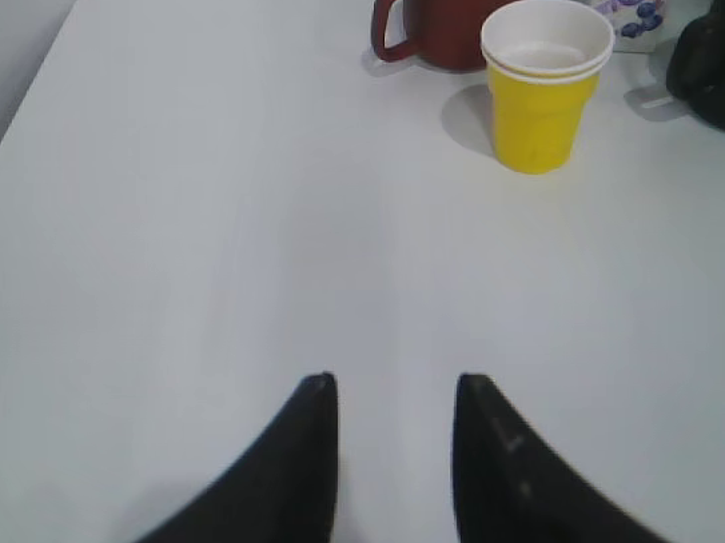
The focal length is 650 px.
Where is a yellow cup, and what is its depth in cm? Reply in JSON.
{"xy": [545, 47], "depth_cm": 39.3}
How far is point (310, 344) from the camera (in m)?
0.333
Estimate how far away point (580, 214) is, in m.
0.380
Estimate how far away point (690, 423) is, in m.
0.291
